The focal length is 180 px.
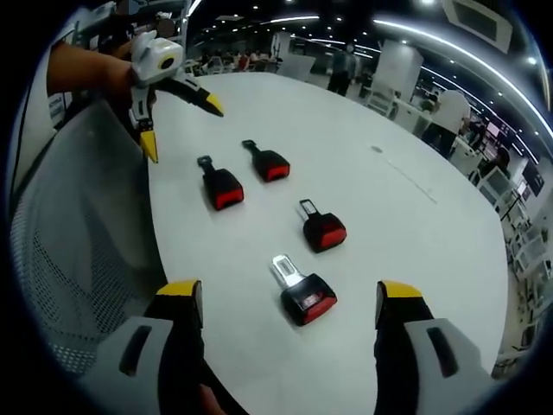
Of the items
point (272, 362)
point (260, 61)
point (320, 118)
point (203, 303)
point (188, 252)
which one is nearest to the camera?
point (272, 362)

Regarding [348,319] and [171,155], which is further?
[171,155]

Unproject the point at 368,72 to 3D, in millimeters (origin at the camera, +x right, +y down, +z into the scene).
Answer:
(1960, -3073, 2990)

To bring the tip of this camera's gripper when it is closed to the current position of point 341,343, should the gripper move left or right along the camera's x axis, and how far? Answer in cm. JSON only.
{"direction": "right", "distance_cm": 6.6}

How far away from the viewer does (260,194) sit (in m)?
0.318

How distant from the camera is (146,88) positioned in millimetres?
181

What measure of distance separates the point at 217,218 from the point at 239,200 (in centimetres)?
4.6

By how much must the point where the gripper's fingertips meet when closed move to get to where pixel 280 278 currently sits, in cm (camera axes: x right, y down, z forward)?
(-0.7, 2.8, 9.2)

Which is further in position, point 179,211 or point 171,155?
point 171,155

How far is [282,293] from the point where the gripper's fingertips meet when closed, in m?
0.075

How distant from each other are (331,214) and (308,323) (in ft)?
0.521

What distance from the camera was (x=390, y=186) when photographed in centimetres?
42.6

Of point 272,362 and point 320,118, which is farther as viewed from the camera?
point 320,118

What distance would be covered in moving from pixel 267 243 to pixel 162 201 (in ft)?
0.645

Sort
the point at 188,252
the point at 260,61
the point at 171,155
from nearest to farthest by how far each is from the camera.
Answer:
the point at 188,252 → the point at 171,155 → the point at 260,61

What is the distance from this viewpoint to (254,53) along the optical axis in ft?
10.080

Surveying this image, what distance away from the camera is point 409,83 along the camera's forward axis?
256.4 centimetres

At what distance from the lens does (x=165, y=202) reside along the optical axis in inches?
10.53

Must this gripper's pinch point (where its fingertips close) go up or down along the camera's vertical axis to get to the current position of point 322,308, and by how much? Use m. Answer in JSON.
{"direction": "down", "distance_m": 0.050}

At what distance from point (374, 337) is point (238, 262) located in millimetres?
208

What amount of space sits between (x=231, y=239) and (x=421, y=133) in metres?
3.372

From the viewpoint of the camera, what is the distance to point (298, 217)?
29.5 centimetres

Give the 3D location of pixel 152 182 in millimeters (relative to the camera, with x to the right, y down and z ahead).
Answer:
(-255, -47, 291)

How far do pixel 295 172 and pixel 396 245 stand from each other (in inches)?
9.88

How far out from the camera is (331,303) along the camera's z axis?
0.603 feet

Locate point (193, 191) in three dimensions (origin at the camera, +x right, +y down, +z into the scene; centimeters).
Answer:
(-15.6, -2.7, 29.6)

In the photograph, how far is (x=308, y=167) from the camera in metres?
0.402
